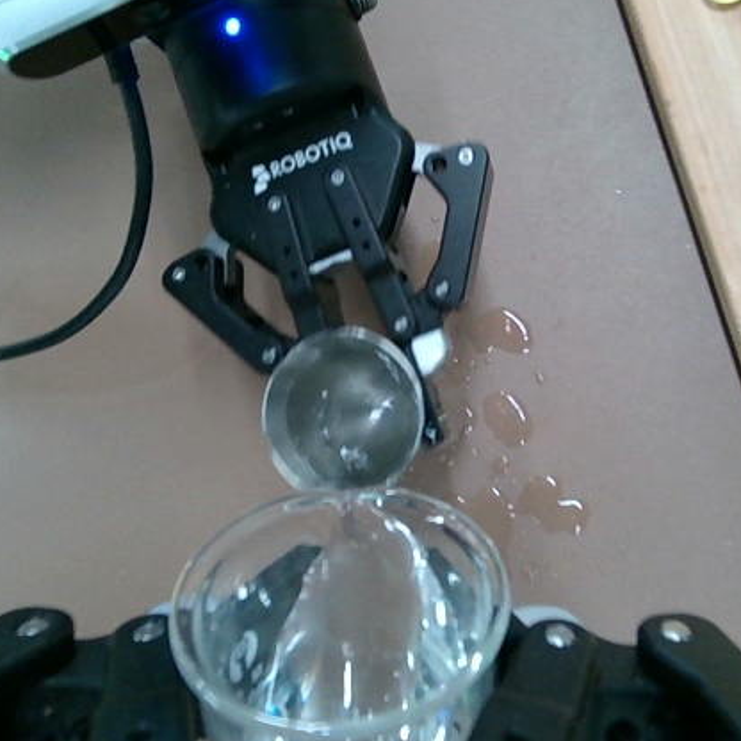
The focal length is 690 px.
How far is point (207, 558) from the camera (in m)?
0.13
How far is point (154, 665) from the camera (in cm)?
10.1
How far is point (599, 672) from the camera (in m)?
0.10
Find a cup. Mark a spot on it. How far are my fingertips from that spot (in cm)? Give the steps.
Where the fingertips would meet: pixel (374, 571), depth ≈ 16.4 cm
Cup: pixel (341, 618), depth ≈ 12.1 cm
Ahead = object depth - fingertip depth = 12.1 - 16.4 = -4.3 cm
Right of the fingertips ≈ -0.3 cm
Down from the fingertips ≈ -0.7 cm
Total distance = √(ahead² + right² + down²) = √((-4.3)² + (-0.3)² + (-0.7)²) = 4.4 cm
